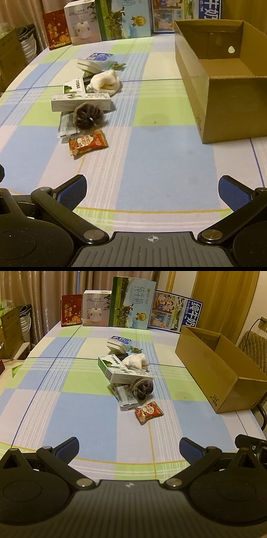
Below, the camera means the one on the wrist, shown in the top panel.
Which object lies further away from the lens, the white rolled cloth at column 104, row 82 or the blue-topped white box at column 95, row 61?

Of the white rolled cloth at column 104, row 82 and the blue-topped white box at column 95, row 61, the more remote from the camera is the blue-topped white box.

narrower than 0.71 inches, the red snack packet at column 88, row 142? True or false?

false

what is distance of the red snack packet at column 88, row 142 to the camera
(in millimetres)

From the viewpoint of this photo, the red snack packet at column 88, row 142 is 341 millimetres away.

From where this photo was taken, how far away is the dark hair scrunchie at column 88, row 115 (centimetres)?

The depth of the dark hair scrunchie at column 88, row 115 is 36.3 centimetres.

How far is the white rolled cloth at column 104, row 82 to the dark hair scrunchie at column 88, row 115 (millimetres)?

As the crow flies, the white rolled cloth at column 104, row 82 to the dark hair scrunchie at column 88, row 115 is 118 millimetres.

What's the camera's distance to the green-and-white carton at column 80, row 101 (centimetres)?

The green-and-white carton at column 80, row 101 has a depth from the camera of 38.6 centimetres.

